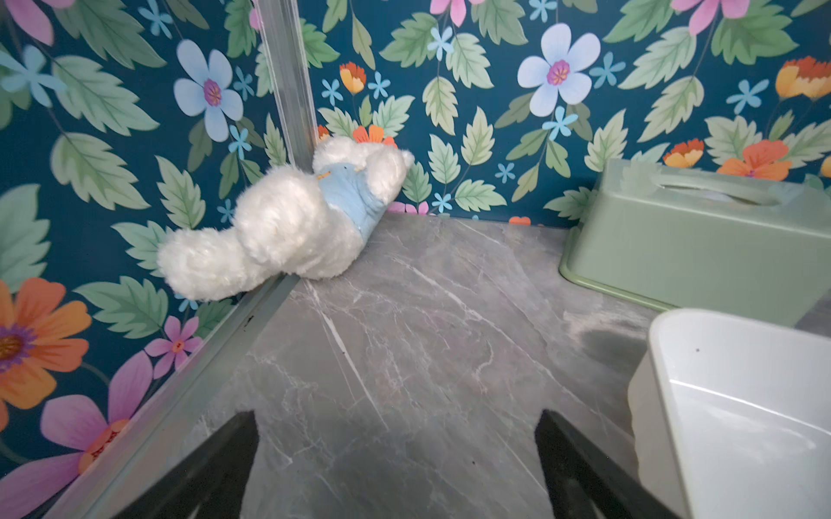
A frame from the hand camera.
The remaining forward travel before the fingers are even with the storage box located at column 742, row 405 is 8.7 cm.
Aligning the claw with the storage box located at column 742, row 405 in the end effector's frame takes 25.8 cm right and 10.1 cm down.
